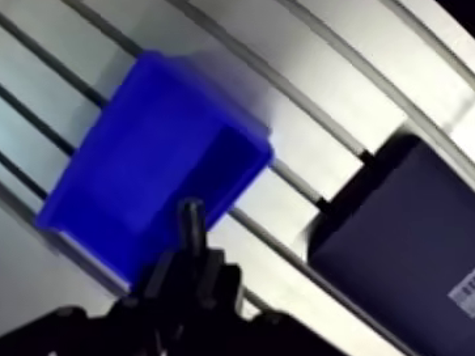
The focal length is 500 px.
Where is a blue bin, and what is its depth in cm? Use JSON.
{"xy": [174, 145], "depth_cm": 37.5}
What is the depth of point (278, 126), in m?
0.371
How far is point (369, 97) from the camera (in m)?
0.359
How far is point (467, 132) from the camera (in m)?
0.363
